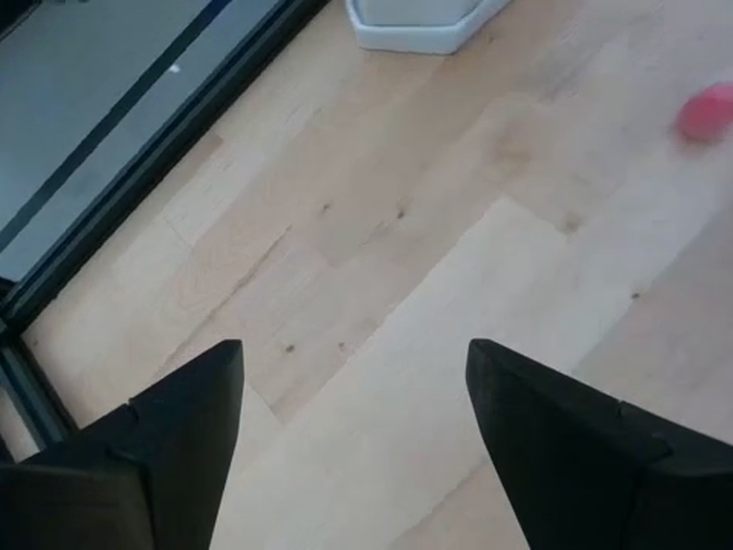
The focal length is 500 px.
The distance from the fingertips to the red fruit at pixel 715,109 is 10.9 inches.
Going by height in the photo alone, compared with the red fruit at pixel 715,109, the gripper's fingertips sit lower.
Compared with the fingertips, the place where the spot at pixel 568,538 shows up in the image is lower.
